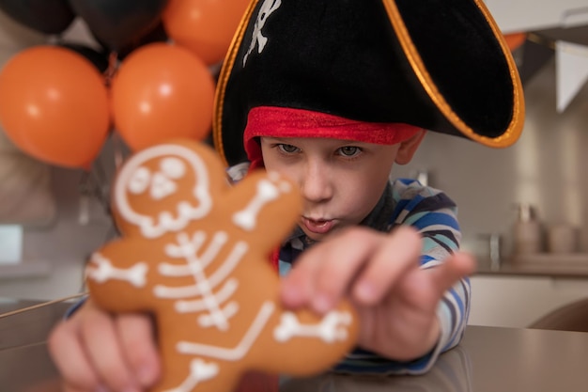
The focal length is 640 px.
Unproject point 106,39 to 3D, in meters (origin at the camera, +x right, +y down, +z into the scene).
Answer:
(-0.48, -0.40, 1.62)

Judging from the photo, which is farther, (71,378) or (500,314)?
(500,314)

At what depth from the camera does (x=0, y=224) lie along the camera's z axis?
2.00 meters

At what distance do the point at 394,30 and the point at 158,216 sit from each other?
27 centimetres

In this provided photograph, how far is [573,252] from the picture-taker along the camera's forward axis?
212cm

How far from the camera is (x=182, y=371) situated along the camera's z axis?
11.6 inches

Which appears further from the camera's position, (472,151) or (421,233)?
(472,151)

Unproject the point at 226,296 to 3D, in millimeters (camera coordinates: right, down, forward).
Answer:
(-30, 45, 288)

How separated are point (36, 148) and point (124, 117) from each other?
0.74 feet

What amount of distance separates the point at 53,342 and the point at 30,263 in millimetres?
1986

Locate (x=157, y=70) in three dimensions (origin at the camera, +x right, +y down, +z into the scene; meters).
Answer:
(-0.33, -0.31, 1.57)

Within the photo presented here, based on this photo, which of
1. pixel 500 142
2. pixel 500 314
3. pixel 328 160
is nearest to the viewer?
pixel 500 142

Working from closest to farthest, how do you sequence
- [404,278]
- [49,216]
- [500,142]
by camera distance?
1. [404,278]
2. [500,142]
3. [49,216]

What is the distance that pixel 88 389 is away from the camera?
0.31 metres

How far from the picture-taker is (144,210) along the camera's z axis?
297mm

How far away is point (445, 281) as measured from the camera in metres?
0.31

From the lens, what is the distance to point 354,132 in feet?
1.93

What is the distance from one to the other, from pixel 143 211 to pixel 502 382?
0.25 meters

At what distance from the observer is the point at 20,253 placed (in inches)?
85.4

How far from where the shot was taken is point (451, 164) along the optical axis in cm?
238

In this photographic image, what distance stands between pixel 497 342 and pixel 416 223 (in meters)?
0.18

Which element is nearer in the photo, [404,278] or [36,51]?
[404,278]

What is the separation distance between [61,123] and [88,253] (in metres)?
0.99
